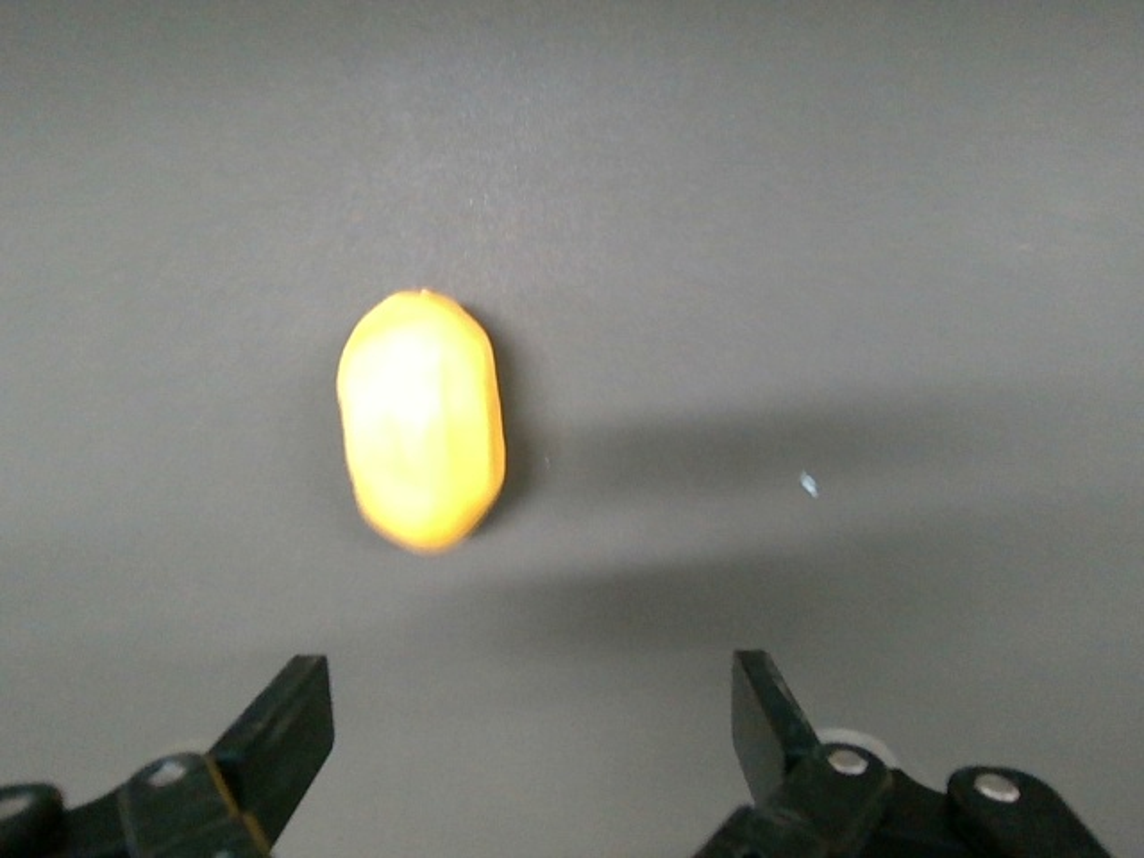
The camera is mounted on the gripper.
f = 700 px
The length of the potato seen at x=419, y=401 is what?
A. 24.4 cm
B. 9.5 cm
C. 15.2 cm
B. 9.5 cm
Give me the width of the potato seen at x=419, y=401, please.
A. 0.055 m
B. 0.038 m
A. 0.055 m
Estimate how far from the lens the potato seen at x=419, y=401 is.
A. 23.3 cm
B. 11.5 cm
A. 23.3 cm
